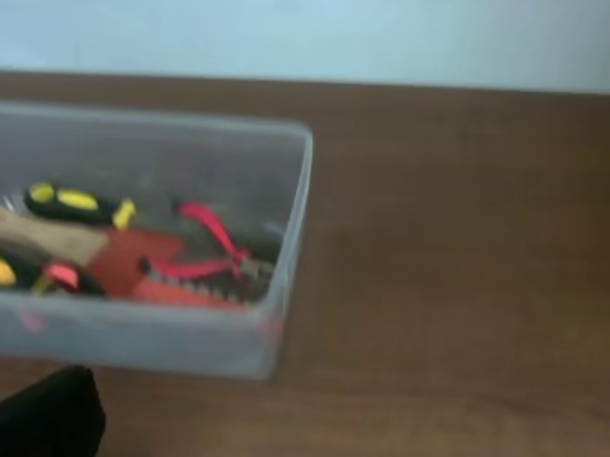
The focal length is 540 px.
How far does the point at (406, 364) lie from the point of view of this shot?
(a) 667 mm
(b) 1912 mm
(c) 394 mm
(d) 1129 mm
c
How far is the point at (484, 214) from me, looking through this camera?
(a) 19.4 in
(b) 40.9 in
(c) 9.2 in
a
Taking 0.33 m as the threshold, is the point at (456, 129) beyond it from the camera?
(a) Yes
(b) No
a
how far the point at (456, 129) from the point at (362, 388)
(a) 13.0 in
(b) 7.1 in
a
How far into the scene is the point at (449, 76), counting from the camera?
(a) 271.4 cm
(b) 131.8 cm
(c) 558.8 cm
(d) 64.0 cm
d
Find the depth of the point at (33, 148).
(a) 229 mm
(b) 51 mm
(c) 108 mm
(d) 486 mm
d
